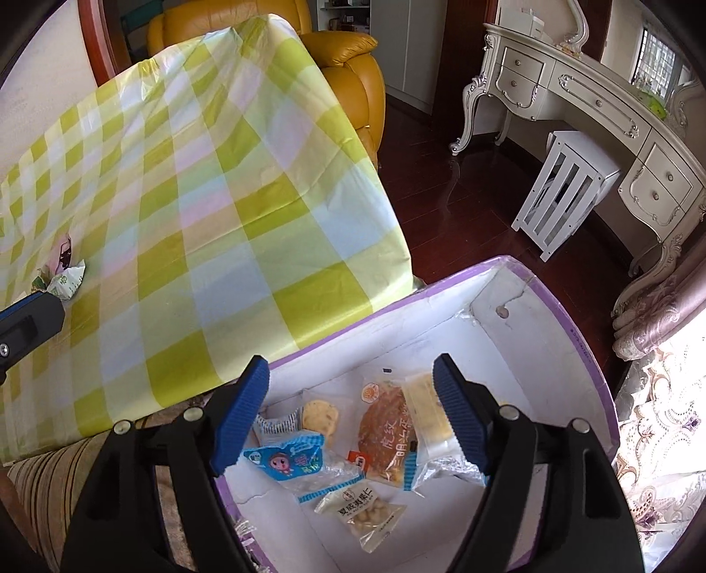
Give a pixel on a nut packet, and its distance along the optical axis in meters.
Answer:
(362,516), 0.198 meters

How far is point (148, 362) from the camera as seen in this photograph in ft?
0.509

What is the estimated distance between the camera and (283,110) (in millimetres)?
213

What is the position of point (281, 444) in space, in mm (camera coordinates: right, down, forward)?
(-56, 122, 186)

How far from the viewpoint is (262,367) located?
10.6 cm

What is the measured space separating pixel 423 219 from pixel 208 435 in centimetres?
110.2

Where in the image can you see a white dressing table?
(596, 102)

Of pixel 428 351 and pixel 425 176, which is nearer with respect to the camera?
pixel 428 351

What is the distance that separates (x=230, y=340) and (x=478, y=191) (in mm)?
1311

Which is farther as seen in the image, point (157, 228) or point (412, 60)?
point (412, 60)

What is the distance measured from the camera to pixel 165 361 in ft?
0.514

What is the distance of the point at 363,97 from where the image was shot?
0.803 m

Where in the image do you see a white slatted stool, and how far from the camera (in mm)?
(561, 190), 733 mm

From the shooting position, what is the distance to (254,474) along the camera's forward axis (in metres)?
0.192

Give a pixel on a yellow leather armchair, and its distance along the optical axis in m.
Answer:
[349, 66], 0.758 m

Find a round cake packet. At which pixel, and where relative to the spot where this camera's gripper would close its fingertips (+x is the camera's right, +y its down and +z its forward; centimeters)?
(384, 432), offset (2.7, 8.7, 8.2)

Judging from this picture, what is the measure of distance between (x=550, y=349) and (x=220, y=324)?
0.302 meters

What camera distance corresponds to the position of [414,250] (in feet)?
3.229

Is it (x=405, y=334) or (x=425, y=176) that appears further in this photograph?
(x=425, y=176)

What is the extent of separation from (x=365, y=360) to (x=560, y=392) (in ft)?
0.740

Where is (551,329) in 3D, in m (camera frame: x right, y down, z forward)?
(0.199, 0.039, 0.215)

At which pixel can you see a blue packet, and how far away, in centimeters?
[287, 459], 17.7 centimeters

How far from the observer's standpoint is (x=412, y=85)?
1.487m
